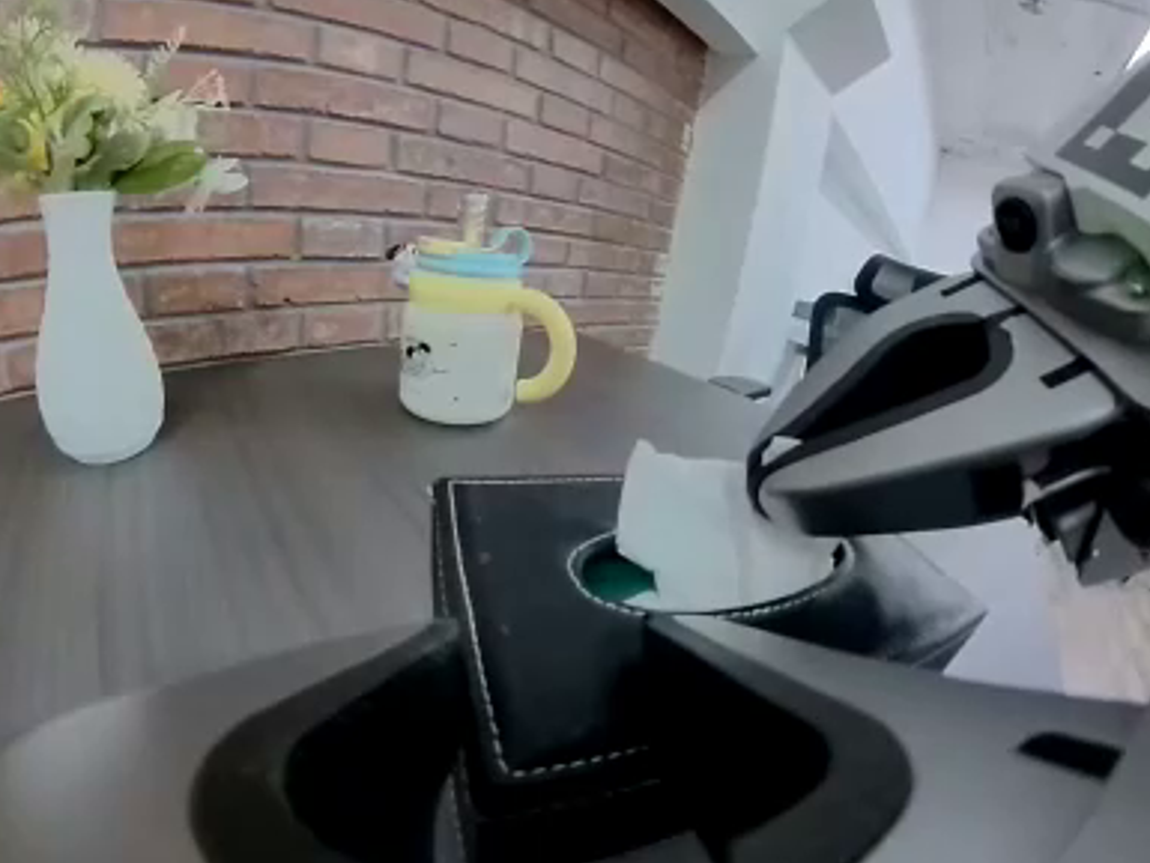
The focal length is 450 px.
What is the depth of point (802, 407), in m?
0.139
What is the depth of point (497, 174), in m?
0.657
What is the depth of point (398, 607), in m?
0.225
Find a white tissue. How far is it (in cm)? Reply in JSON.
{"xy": [694, 533], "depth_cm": 14.9}
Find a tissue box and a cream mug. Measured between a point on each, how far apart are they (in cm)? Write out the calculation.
Tissue box: pixel (557, 783), depth ≈ 8.0 cm
Cream mug: pixel (470, 306), depth ≈ 39.1 cm
Offset in the image plane ≈ 18.7 cm
Depth offset = 39.1 - 8.0 = 31.1 cm
Distance = √(offset in the image plane² + depth offset²) = √(18.7² + 31.1²) = 36.3 cm
